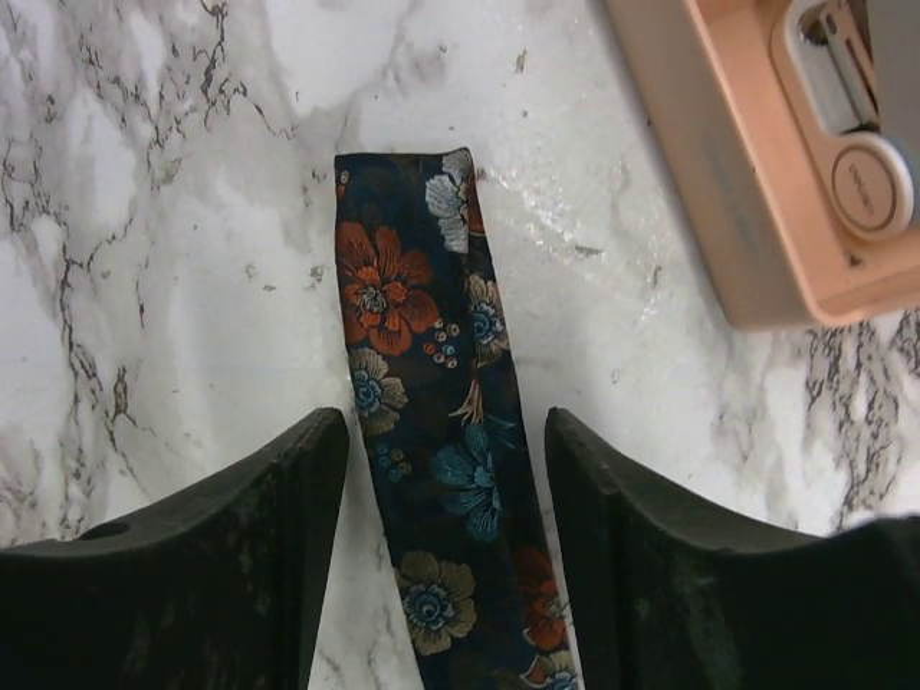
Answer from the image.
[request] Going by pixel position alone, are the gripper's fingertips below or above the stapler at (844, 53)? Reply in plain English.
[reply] In the picture, the gripper's fingertips are below the stapler at (844, 53).
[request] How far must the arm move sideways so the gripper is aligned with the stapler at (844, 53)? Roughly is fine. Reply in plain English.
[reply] Approximately 94 mm right.
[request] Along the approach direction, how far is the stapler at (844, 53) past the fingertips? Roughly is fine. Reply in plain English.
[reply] About 54 mm along the axis.
